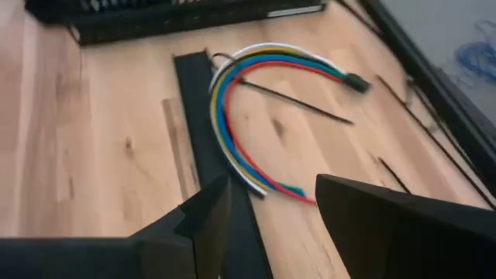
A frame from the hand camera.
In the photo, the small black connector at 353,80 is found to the right of the gripper.
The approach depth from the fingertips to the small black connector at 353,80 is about 0.26 metres.
